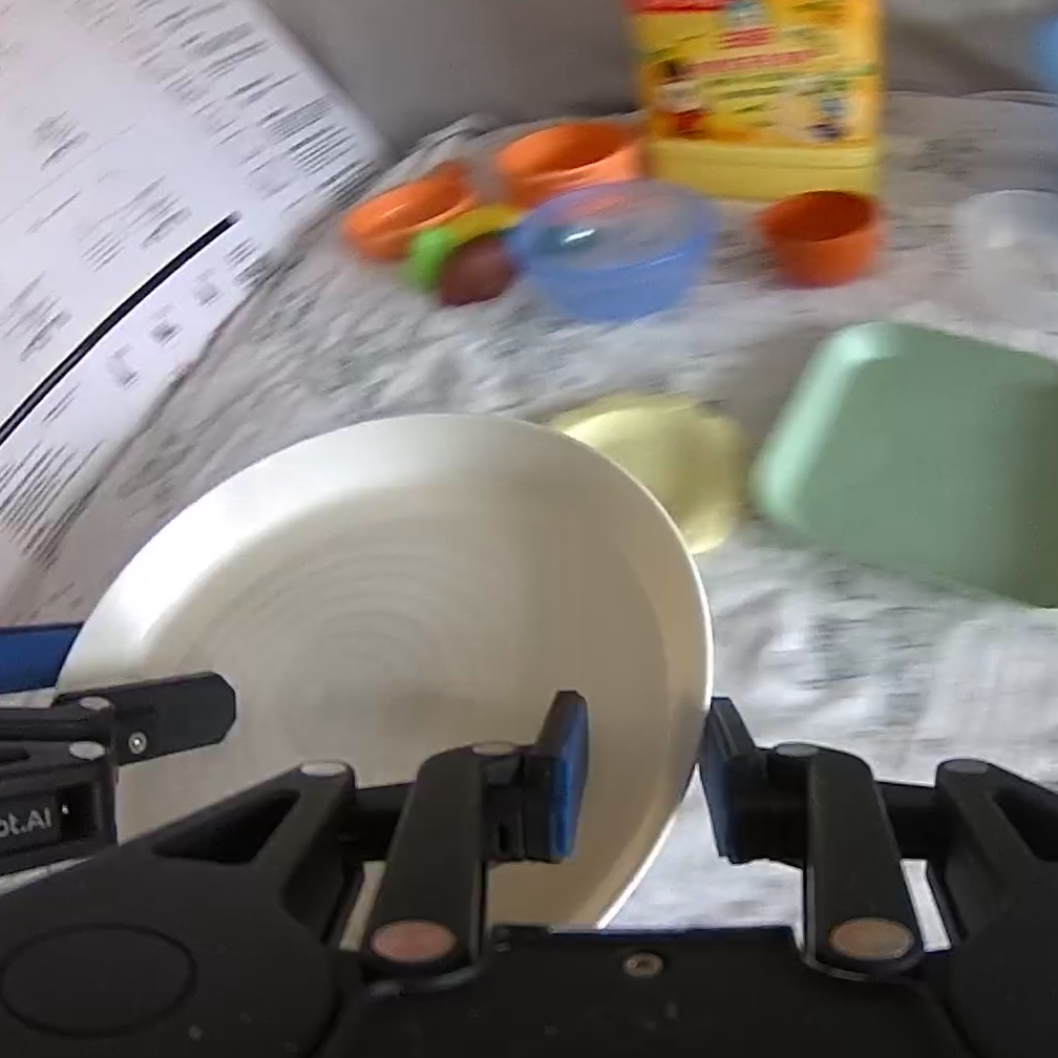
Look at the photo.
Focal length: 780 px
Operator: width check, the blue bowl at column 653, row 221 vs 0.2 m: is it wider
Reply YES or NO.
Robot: NO
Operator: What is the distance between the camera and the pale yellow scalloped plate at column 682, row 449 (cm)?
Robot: 32.5 cm
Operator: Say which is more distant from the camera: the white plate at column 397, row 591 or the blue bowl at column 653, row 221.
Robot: the blue bowl
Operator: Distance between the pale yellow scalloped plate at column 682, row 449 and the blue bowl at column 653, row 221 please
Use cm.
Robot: 17.2 cm
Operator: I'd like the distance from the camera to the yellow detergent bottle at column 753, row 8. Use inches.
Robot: 14.4 in
